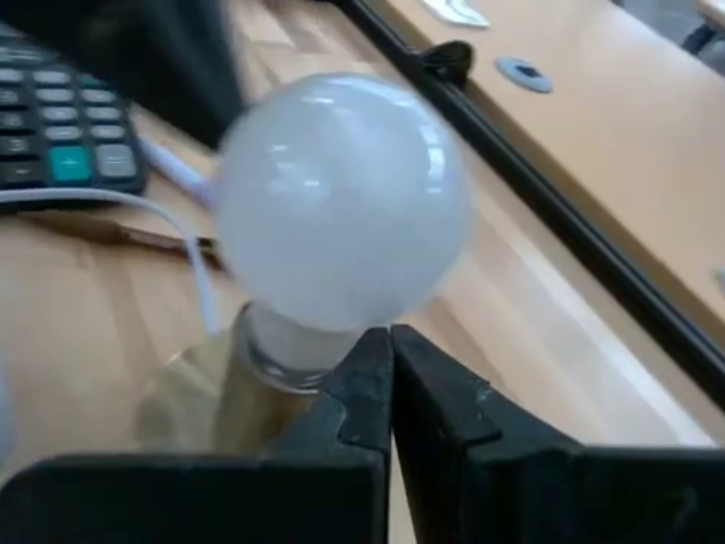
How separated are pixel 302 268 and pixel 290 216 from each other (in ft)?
0.040

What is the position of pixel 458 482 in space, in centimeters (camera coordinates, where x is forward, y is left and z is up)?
(6.2, -1.2, -2.7)

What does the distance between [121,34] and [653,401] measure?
1.071 ft

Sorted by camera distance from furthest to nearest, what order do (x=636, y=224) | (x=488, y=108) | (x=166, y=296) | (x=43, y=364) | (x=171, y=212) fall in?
(x=488, y=108) → (x=636, y=224) → (x=171, y=212) → (x=166, y=296) → (x=43, y=364)

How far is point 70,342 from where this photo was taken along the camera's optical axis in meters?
0.203

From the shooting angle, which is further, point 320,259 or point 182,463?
point 320,259

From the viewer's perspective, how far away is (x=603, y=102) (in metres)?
0.617

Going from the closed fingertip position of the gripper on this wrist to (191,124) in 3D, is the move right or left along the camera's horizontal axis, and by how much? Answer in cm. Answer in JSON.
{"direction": "left", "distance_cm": 4.8}

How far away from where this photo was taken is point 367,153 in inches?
4.21

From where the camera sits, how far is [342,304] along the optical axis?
0.382ft

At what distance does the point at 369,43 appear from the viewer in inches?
20.16

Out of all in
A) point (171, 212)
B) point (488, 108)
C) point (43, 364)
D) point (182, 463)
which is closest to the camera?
point (182, 463)

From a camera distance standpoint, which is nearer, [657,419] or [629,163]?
[657,419]

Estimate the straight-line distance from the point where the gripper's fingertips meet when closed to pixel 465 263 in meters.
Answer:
0.227

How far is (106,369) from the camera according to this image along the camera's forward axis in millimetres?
201

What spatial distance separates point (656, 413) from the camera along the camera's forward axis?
0.294 metres

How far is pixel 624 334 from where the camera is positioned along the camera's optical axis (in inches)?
13.15

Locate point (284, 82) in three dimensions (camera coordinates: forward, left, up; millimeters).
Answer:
(403, 65, 156)

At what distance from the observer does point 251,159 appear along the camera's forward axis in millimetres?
105

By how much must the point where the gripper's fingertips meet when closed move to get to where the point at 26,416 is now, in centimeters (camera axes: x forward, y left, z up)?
(7.0, 13.4, -3.6)

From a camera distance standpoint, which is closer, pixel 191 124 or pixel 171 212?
pixel 191 124

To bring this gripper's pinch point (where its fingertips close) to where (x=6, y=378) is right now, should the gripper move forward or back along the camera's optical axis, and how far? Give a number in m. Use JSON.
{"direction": "forward", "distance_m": 0.076}

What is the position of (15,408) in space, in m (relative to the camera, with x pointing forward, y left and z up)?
(0.180, 0.131, -0.052)

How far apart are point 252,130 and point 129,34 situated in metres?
0.033

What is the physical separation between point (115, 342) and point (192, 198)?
0.101 metres

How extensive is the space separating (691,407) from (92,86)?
0.408 m

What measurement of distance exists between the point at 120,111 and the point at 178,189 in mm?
56
